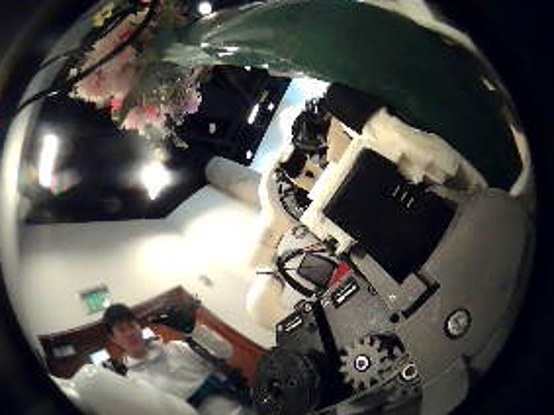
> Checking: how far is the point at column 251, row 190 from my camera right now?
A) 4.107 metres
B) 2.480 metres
B)
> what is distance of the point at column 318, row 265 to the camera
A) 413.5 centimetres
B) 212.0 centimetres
B)
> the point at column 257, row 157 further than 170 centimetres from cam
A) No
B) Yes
B)
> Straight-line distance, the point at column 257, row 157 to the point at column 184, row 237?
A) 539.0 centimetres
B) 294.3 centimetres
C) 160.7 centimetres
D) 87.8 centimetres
B)
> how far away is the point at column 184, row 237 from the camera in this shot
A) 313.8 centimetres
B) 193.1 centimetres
B)
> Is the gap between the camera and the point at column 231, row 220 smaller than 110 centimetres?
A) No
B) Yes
A)
